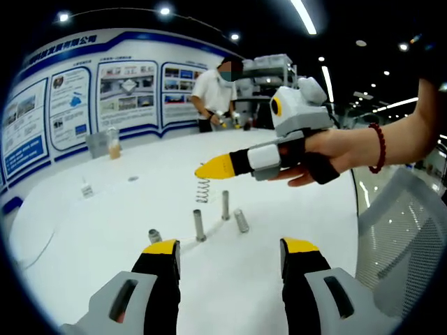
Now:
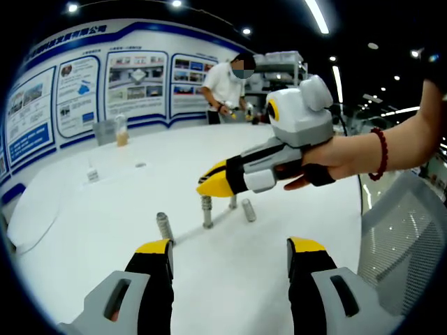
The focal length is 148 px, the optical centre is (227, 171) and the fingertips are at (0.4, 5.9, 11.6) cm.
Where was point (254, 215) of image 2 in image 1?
[246, 226]
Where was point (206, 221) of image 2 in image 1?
[199, 234]
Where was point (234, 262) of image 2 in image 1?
[228, 272]
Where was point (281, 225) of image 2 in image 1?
[275, 232]
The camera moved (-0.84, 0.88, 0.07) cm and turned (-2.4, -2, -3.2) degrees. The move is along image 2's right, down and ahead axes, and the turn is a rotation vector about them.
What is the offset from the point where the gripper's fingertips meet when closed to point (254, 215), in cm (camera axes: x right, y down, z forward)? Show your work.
In image 1: (246, 226)
Lens distortion: small
Corrected for the turn = (246, 226) rotated by (2.4, 2, 3.2) degrees = (248, 220)
Disparity in x = 248 - 254 = -6 px, too small to triangulate
Estimated depth ~ 24.4 cm
Right of the camera ~ 4.6 cm
Down from the camera ~ 7.7 cm
From the fingertips = (right, down, depth) - fingertips = (4.6, 7.7, 24.4) - (0.4, 5.9, 11.6) = (4.2, 1.8, 12.8) cm
Between the fingers? no
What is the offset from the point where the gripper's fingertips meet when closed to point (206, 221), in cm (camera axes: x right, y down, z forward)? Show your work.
In image 1: (199, 234)
Lens distortion: small
Corrected for the turn = (199, 234) rotated by (2.4, 2, 3.2) degrees = (202, 225)
Disparity in x = 202 - 206 = -4 px, too small to triangulate
Estimated depth ~ 21.9 cm
Right of the camera ~ -3.2 cm
Down from the camera ~ 7.8 cm
From the fingertips = (right, down, depth) - fingertips = (-3.2, 7.8, 21.9) - (0.4, 5.9, 11.6) = (-3.6, 1.9, 10.3) cm
Between the fingers? no
